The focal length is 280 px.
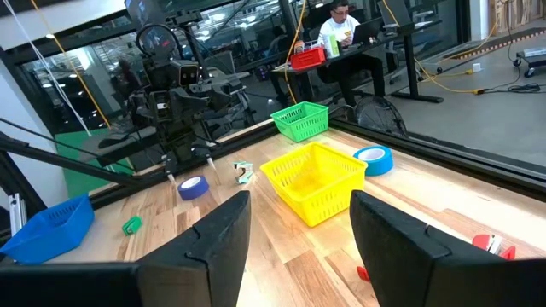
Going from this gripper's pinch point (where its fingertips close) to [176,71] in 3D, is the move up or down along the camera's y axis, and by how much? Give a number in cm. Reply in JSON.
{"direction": "up", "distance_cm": 18.5}

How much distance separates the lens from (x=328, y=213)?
14.87 inches

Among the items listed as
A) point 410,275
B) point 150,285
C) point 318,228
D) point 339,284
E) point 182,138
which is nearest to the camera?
point 150,285

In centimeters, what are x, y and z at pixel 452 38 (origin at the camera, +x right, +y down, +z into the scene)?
(248.0, -163.3, 387.9)

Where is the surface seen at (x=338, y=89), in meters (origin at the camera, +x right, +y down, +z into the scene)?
(0.683, -0.718, 3.096)

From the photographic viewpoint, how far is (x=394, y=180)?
1.366 ft

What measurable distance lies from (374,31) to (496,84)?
1.475m

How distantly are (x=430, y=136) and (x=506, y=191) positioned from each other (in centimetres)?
226.1

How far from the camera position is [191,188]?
566 millimetres

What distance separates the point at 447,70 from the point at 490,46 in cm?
66.7

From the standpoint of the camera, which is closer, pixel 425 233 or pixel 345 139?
pixel 425 233

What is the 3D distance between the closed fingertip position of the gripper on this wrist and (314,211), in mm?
265

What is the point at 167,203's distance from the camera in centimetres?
58.8

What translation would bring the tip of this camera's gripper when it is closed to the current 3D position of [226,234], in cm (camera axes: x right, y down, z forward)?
(-2.4, 0.2, -3.8)

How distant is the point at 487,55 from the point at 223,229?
4680mm

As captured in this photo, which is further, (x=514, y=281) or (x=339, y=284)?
(x=339, y=284)

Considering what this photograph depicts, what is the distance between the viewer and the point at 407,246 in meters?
0.068

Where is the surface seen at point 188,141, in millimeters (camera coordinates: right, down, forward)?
(-232, -32, 727)

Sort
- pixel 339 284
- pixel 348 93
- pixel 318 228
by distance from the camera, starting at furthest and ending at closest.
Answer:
pixel 348 93
pixel 318 228
pixel 339 284

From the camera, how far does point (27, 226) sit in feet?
1.871

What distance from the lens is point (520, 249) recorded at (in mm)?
255

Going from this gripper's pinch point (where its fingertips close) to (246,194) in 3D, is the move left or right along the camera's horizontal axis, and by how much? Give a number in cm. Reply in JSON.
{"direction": "left", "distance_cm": 2.2}

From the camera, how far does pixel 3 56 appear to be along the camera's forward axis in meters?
2.481

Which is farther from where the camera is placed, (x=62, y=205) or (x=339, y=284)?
(x=62, y=205)

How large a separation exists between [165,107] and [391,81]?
366.2 cm

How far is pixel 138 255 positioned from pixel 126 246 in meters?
0.053

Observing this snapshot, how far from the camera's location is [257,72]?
9.946 feet
